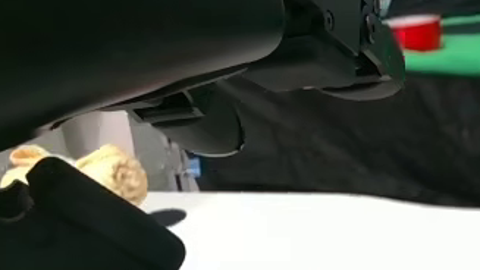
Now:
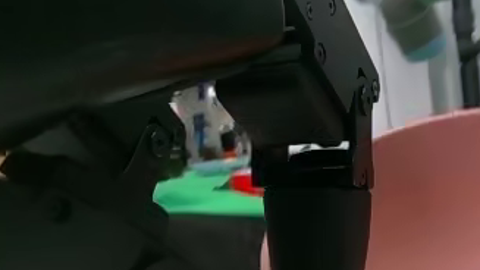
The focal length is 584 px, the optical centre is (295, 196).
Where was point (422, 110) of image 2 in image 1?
out of view
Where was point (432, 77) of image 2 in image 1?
out of view
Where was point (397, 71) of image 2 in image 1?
out of view
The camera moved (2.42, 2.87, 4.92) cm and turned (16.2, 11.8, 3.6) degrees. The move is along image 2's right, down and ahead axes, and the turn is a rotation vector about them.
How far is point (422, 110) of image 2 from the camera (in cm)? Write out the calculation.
Same point in image 1: out of view, so can't triangulate
Depth: about 184.2 cm
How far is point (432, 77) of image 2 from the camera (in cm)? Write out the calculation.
Same point in image 1: out of view, so can't triangulate
Depth: about 155.6 cm
